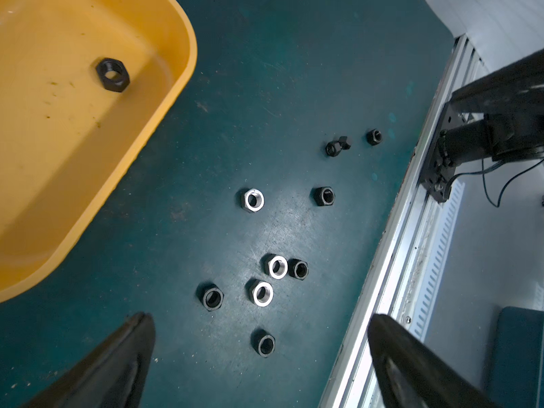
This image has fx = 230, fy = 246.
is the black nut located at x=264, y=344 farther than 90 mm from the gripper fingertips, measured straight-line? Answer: yes
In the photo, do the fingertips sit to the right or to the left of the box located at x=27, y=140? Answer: right
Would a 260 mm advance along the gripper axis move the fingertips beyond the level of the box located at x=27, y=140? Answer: yes
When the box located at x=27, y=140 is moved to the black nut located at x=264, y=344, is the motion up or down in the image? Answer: down
